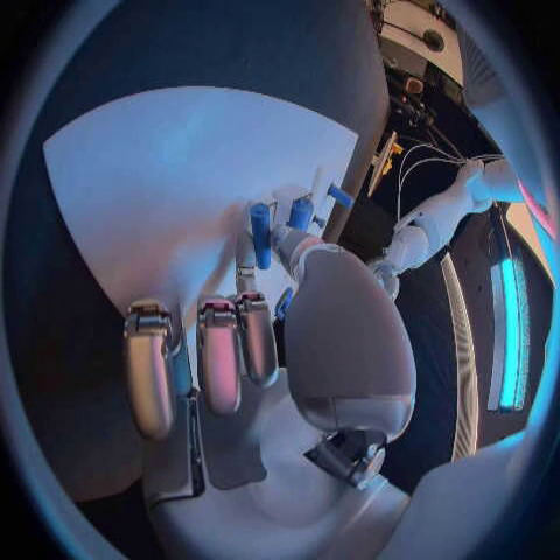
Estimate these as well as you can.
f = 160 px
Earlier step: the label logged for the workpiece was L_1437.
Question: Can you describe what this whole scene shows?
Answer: A robot hand with jointed metallic fingers reaches toward some blue cylindrical pieces by a broad white surface, seen through a round wide-angle lens. Pale robot arm parts and a glowing cyan strip are on the right. The surroundings are mostly dark.

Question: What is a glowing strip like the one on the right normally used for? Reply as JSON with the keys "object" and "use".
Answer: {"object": "glowing strip", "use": "giving off light"}

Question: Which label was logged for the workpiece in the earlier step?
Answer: L_1437

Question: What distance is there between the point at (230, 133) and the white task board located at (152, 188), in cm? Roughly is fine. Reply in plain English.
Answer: The straight-line distance between the point at (230, 133) and the white task board located at (152, 188) is 5cm.

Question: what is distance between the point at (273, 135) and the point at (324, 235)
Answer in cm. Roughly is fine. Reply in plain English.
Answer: The segment joining the point at (273, 135) and the point at (324, 235) has a length of 36cm.

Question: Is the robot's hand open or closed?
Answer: It looks partly closed, with its fingers curled.

